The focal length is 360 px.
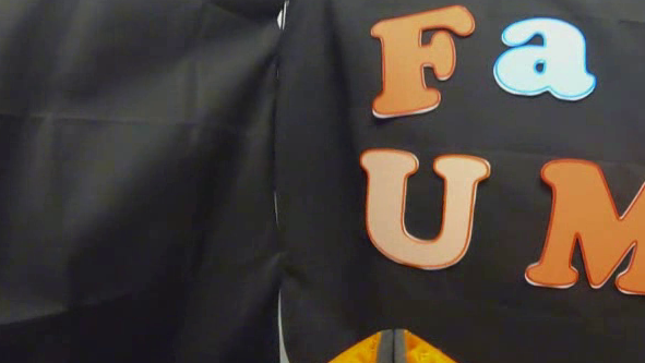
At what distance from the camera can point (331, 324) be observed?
3.370 ft

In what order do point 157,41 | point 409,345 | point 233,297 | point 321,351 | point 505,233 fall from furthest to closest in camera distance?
point 321,351, point 233,297, point 157,41, point 505,233, point 409,345

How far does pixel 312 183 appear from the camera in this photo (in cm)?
101.8

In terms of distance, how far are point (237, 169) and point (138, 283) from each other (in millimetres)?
436

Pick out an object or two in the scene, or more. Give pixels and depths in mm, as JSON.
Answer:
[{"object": "black cloth wall", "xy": [132, 229], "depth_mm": 681}]

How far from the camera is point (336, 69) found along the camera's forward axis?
3.275ft

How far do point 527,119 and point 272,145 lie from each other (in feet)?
2.353

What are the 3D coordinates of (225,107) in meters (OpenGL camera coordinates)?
(-0.268, 0.224, -0.904)

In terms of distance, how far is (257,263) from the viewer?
3.223 ft

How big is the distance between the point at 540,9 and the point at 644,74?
0.311 metres

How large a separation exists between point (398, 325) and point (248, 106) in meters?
0.808

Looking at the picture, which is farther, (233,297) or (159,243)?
(233,297)

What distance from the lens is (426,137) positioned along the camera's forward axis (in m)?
0.785

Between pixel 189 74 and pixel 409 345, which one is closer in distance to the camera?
pixel 409 345

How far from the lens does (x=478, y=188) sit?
0.695 m

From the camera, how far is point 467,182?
2.328 ft

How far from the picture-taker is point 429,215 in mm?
776

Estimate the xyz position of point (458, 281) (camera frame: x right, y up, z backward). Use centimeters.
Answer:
(30.6, -26.4, -72.5)
